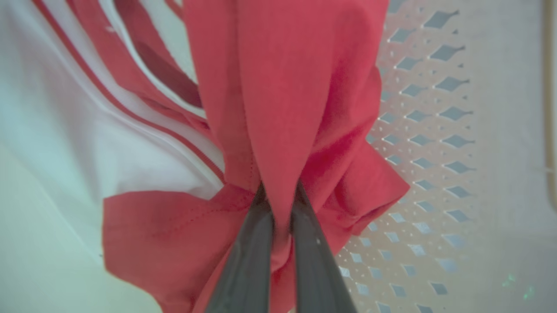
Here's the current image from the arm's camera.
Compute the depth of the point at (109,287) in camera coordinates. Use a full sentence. The range from the camera to the point at (109,287) is 0.127 m.
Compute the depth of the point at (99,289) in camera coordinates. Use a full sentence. The range from the camera to the point at (99,289) is 0.125 m.
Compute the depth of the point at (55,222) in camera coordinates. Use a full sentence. The range from the camera to the point at (55,222) is 0.109 m.
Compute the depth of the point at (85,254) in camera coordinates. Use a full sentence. The range from the camera to the point at (85,254) is 0.119 m.
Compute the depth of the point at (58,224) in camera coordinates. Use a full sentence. The range from the camera to the point at (58,224) is 0.110 m.
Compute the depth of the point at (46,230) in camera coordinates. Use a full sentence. The range from the camera to the point at (46,230) is 0.108 m.
